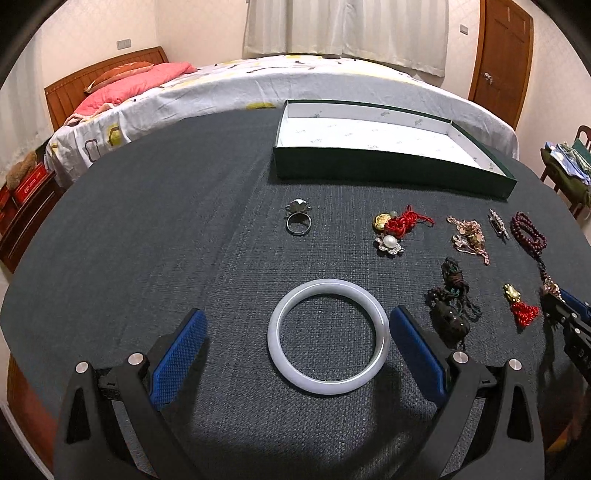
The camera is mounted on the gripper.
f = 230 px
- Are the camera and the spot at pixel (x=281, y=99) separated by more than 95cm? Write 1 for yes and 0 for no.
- 0
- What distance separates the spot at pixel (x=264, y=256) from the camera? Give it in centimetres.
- ~16.0cm.
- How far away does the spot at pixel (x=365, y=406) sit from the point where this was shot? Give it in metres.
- ~0.095m.
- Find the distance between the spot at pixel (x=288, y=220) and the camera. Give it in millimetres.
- ~179mm.
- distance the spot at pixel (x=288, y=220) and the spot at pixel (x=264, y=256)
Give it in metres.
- ~0.037m.
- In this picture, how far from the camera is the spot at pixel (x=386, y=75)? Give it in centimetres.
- ~49.7cm.
